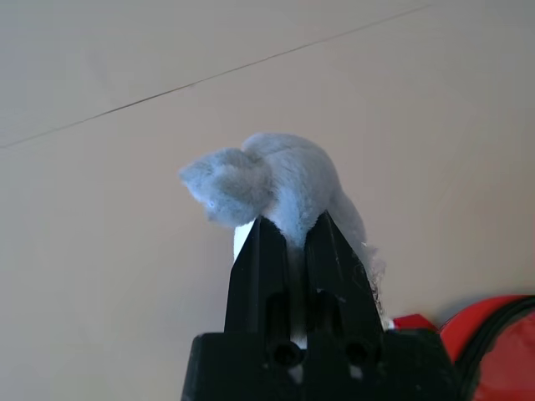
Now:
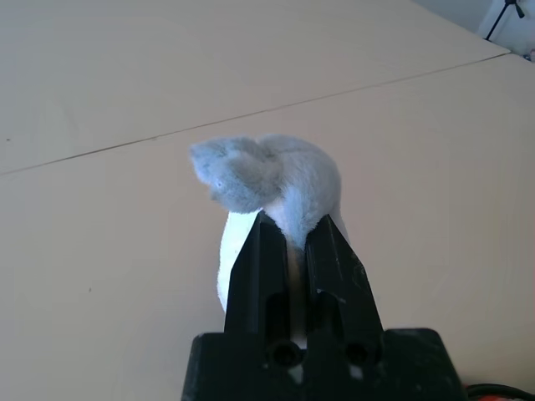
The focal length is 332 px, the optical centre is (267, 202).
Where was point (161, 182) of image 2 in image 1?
[208, 127]
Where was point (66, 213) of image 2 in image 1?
[123, 163]
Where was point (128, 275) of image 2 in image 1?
[192, 215]
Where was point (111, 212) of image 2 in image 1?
[165, 159]
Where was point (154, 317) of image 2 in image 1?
[223, 251]
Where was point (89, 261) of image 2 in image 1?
[153, 205]
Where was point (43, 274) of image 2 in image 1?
[114, 219]
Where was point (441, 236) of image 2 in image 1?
[501, 160]
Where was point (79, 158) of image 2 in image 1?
[125, 110]
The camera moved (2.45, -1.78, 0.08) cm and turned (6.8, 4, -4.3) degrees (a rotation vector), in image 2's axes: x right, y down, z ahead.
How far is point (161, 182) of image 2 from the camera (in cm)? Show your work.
In image 1: (208, 127)
Lens distortion: small
With the camera's turn undone = (208, 127) rotated by (-6.8, -4, 4.3) degrees = (190, 162)
Shift in x = 190 - 161 = 29 px
Pixels from centre = 190 - 267 = -77 px
Depth = (focal length × move right - pixels from centre × move ahead) / shift = (332 × 2.45 - (-77) × 0.08) / 29 = (813.4 - (-6.16)) / 29 = 819.56 / 29 = 28.3 cm
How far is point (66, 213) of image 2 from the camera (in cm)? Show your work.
In image 1: (123, 163)
Lens distortion: small
With the camera's turn undone = (123, 163) rotated by (-6.8, -4, 4.3) degrees = (98, 190)
Shift in x = 98 - 66 = 32 px
Pixels from centre = 98 - 267 = -169 px
Depth = (focal length × move right - pixels from centre × move ahead) / shift = (332 × 2.45 - (-169) × 0.08) / 32 = (813.4 - (-13.52)) / 32 = 826.92 / 32 = 25.8 cm
